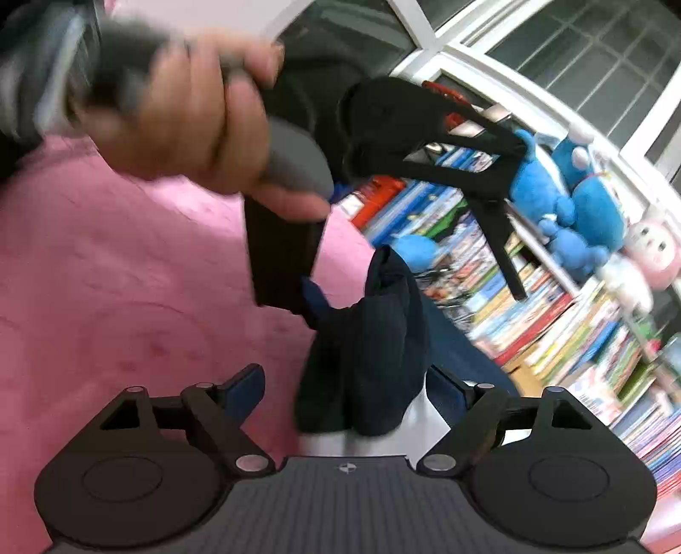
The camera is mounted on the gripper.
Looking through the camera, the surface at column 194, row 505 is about 4.1 centimeters away.
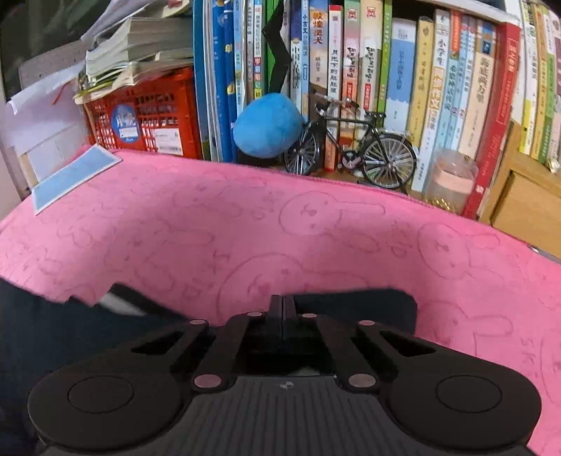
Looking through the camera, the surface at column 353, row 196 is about 26.6 centimeters away.
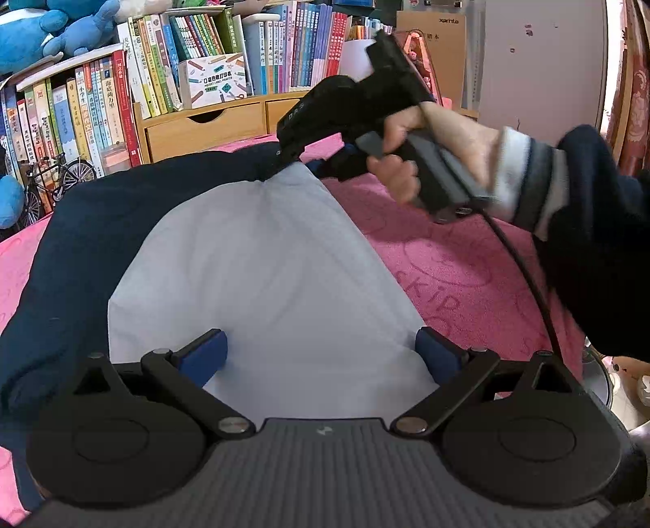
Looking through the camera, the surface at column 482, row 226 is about 27.4 centimeters away.
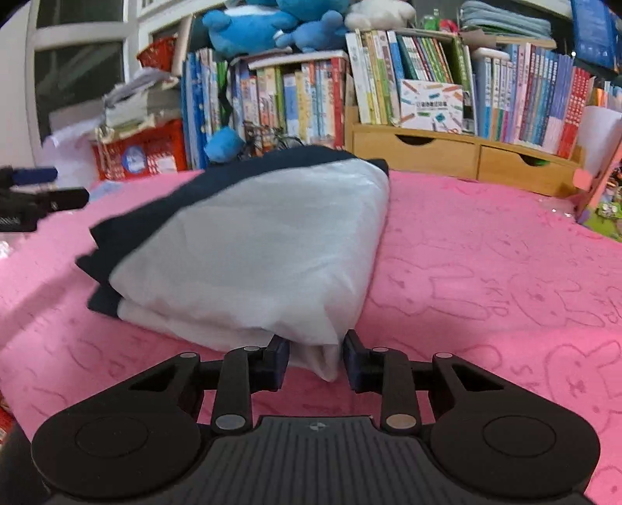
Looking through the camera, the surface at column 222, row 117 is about 54.0 centimeters away.
